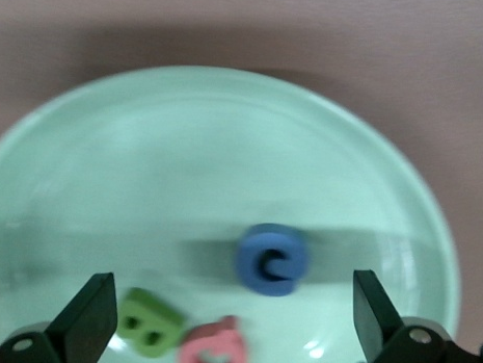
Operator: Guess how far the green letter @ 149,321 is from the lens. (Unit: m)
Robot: 0.178
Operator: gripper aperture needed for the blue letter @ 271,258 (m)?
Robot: 0.030
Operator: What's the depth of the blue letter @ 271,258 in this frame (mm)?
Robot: 169
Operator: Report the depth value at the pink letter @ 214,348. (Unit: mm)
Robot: 183
